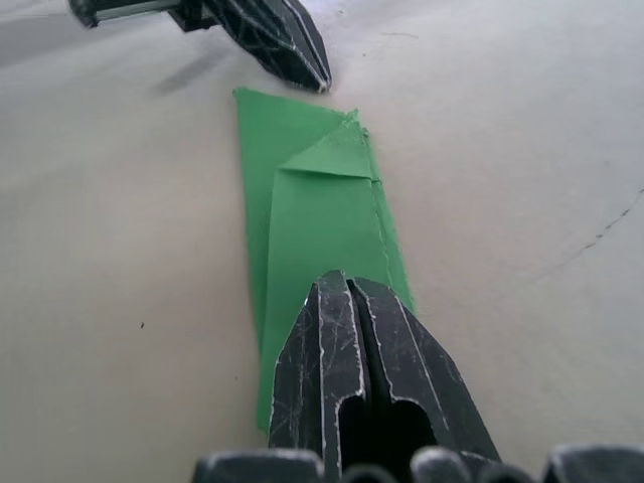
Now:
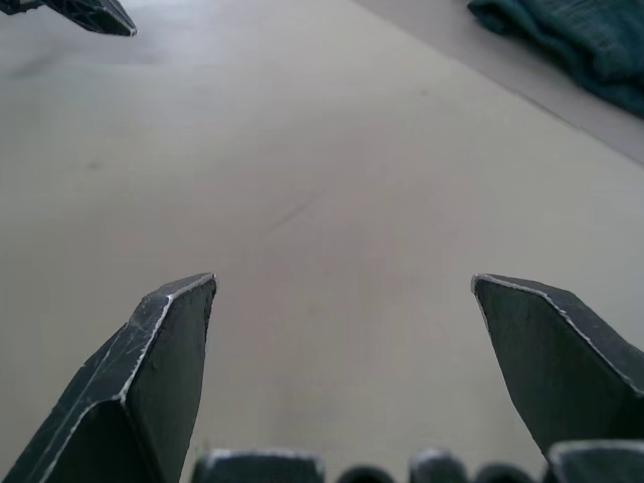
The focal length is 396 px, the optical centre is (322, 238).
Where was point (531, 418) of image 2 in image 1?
on the gripper
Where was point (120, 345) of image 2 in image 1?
on the gripper
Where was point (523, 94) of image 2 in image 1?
out of view
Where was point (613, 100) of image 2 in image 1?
out of view
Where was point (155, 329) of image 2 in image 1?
on the gripper
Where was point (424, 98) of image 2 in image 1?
out of view
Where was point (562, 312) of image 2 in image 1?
on the gripper
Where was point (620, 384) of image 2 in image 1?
on the gripper
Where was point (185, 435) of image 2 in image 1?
on the gripper
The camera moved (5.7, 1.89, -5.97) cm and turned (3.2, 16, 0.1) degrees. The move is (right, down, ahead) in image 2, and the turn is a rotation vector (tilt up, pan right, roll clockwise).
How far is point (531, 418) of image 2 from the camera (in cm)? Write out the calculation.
In image 1: it moves with the camera, so can't triangulate
Depth by eye ≈ 7.9 cm
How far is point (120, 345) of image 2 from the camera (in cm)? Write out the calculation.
In image 1: it moves with the camera, so can't triangulate
Depth by eye ≈ 6.5 cm
